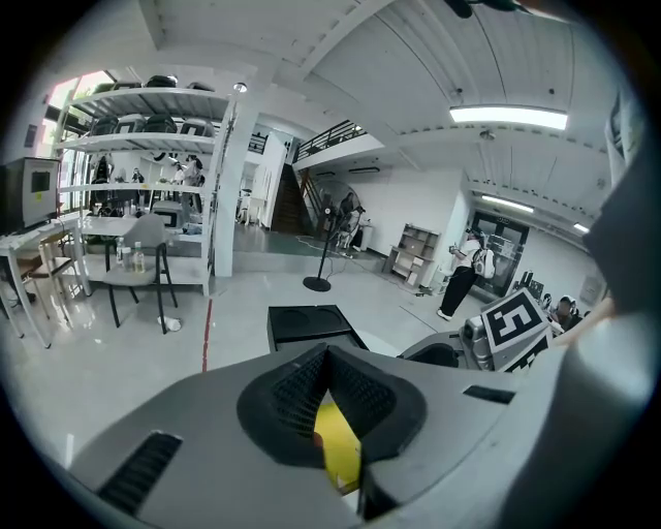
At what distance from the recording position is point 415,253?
3362mm

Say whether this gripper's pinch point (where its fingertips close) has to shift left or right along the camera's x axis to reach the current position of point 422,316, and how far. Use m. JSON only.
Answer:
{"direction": "right", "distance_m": 1.394}

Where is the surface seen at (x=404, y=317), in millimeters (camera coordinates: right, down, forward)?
(1017, 747, 1998)

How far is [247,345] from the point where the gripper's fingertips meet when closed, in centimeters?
127.0

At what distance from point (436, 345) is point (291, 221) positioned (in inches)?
195.57

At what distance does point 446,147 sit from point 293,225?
14.271 feet

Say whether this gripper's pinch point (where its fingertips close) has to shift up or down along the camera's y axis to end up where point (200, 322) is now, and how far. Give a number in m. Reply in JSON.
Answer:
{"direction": "down", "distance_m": 0.445}

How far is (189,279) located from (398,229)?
416.3 centimetres

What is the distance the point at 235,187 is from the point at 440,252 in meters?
3.879

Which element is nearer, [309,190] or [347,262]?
[347,262]

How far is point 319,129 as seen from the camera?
5610 mm

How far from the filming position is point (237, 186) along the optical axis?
1.536m

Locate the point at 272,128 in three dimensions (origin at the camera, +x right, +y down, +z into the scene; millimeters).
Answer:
(-3238, -7445, 6653)

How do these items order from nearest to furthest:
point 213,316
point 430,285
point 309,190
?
point 213,316, point 430,285, point 309,190

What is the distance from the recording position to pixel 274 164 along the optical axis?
370.9cm

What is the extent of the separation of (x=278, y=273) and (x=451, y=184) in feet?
13.019

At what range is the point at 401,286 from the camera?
124.90 inches

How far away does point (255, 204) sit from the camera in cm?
392.6

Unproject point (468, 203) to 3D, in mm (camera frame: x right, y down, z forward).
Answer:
(3755, -1681, 3302)

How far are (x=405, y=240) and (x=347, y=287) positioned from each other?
6.957 feet

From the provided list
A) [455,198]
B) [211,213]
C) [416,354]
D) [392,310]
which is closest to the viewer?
[416,354]

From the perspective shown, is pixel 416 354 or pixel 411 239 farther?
pixel 411 239

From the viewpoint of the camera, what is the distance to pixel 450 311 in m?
2.137

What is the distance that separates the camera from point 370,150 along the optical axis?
3.021 meters

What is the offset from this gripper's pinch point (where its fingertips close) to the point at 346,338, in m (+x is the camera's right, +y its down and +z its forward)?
(0.031, 0.137, 0.266)

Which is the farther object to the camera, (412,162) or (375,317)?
(412,162)

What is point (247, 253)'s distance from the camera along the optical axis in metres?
2.028
